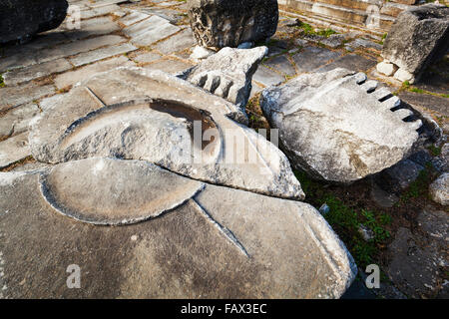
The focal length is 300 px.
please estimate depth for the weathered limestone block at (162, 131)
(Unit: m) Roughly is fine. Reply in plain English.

It's 1.7 metres away.

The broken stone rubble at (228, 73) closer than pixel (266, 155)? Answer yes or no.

No

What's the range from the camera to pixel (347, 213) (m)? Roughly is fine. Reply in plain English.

Its depth is about 2.0 metres.

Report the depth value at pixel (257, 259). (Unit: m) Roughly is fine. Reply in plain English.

1.3 metres from the camera.

